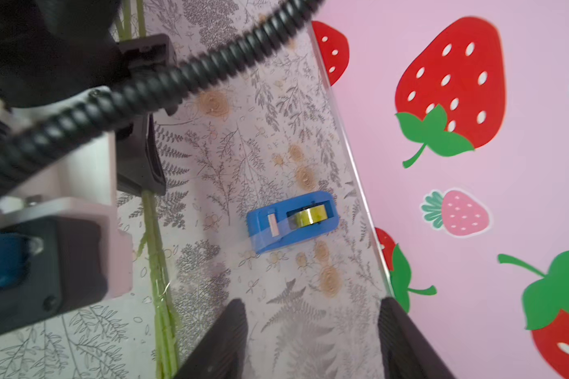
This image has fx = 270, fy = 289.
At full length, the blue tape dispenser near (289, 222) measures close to 0.122 m.
